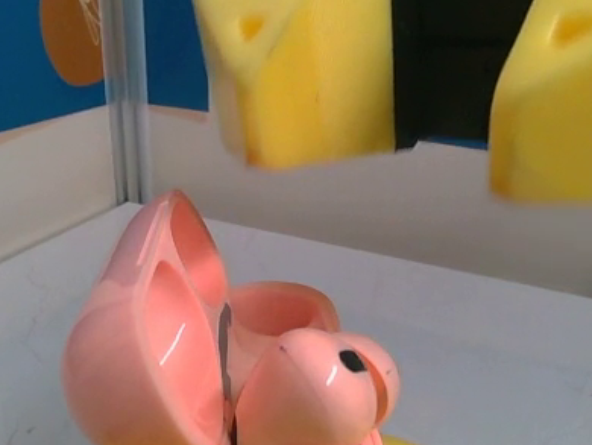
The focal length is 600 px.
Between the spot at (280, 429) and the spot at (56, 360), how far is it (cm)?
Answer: About 46.4 cm.
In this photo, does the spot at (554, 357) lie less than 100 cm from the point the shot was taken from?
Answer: Yes.
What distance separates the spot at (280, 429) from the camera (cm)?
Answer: About 7.3 cm.
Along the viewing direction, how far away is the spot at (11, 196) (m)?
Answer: About 0.695 m.
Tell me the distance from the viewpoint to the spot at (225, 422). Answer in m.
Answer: About 0.079 m.
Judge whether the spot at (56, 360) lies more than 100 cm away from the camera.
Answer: No.
